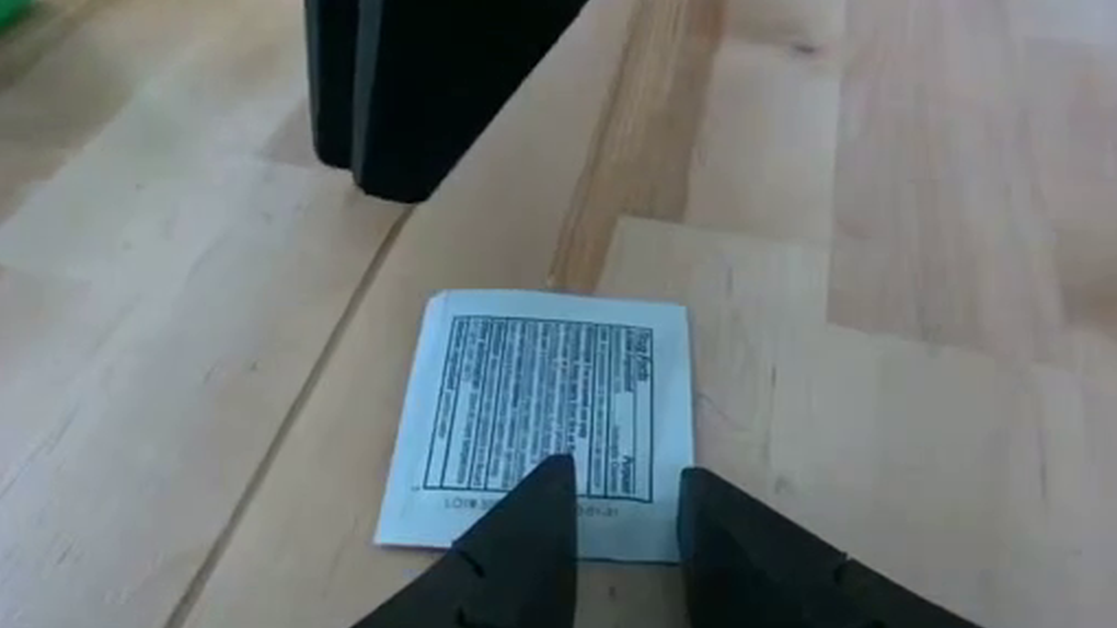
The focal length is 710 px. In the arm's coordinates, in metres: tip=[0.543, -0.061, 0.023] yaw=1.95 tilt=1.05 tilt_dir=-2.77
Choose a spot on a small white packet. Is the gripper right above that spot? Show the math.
Small white packet: pixel (546, 401)
Where the gripper would land: (626, 508)
Gap right in the image ≈ -0.013 m
Gap up in the image ≈ 0.020 m
Image right, in the arm's axes = (cos(yaw), sin(yaw)) = (cos(1.95), sin(1.95)) = (-0.370, 0.929)
Image up, in the arm's axes = (-sin(yaw), cos(yaw)) = (-0.929, -0.370)
Move = gap right * image right + gap up * image up = -0.013 * (-0.370, 0.929) + 0.020 * (-0.929, -0.370) = (-0.014, -0.019) m
New position = tip + move = (0.543, -0.061) + (-0.014, -0.019) = (0.529, -0.080) m
Distance to move = sqrt((-0.014)^2 + (-0.019)^2) = 0.024 m
Lined up (within 0.02 m)? 0.024 >= 0.02, so no
